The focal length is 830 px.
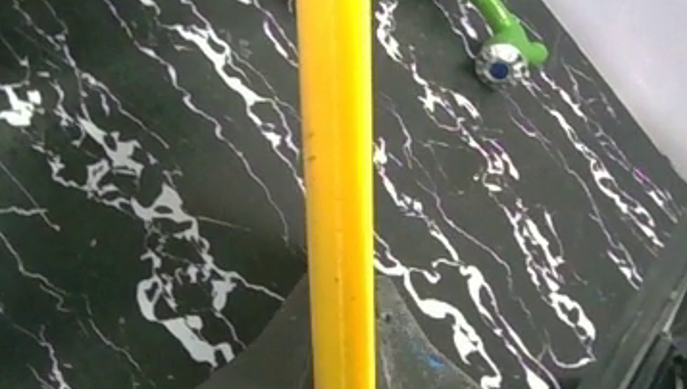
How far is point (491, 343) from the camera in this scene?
0.514 meters

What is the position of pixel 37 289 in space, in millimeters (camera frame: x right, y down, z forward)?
(-131, 41, 360)

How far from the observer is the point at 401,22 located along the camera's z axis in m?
0.624

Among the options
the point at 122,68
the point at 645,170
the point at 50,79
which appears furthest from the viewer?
the point at 645,170

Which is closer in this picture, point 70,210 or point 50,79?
point 70,210

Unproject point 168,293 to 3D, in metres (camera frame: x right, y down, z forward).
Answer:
(-0.083, 0.047, 0.396)

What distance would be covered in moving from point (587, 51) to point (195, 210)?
21.49 inches

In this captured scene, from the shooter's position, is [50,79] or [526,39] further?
[526,39]

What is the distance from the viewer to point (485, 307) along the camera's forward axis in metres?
0.527

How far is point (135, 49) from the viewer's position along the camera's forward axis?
45.6cm

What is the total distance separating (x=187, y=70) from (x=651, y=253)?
41.8cm

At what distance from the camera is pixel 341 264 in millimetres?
83

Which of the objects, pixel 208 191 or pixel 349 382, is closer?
pixel 349 382

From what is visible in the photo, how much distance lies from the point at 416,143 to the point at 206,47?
158mm

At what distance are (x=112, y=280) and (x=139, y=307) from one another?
1.7cm

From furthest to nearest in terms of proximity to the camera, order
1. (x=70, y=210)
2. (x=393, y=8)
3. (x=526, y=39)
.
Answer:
(x=526, y=39), (x=393, y=8), (x=70, y=210)

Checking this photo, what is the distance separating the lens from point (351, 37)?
0.243 feet

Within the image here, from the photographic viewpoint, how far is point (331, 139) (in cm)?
7.7

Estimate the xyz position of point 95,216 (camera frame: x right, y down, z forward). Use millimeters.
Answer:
(-116, 10, 393)

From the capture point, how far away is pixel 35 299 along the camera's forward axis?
1.172ft

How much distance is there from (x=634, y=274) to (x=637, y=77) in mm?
254

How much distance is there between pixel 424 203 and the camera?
0.539 m

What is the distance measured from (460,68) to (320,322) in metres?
0.575
